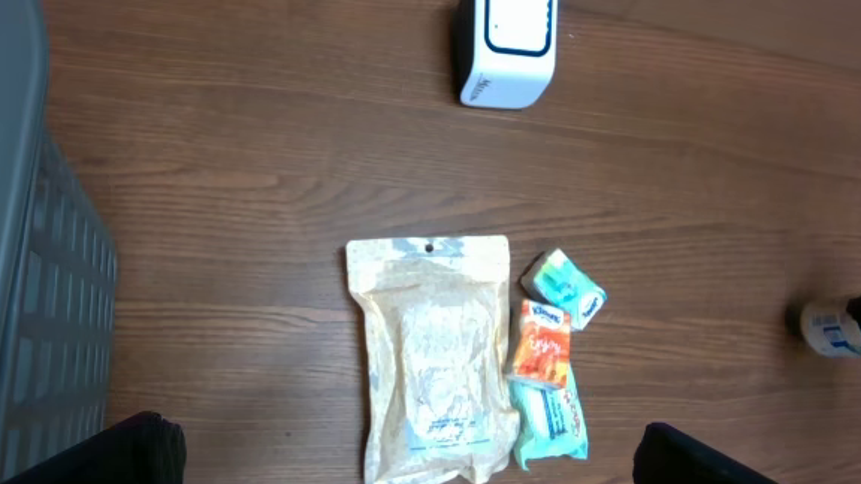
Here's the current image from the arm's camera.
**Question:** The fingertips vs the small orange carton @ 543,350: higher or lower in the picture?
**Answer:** Lower.

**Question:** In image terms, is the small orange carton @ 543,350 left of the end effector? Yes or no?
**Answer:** no

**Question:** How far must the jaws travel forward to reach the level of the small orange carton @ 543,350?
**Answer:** Roughly 0.293 m.

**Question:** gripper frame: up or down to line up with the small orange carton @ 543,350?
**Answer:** Down.

